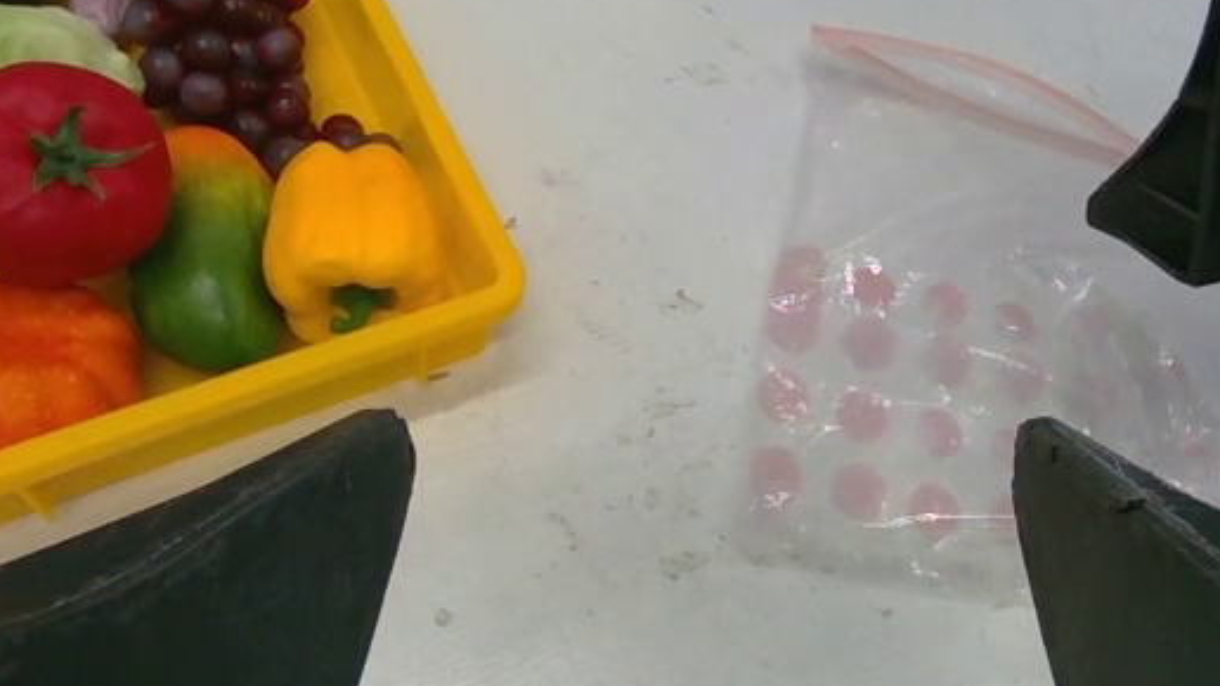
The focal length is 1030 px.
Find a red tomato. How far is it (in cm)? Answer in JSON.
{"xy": [43, 140], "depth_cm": 35.5}
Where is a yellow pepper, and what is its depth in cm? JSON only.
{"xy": [355, 268], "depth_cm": 41.2}
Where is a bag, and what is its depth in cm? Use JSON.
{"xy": [968, 318], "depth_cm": 54.7}
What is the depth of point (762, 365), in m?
0.505
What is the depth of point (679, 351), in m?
0.498
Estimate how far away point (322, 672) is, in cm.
11.9
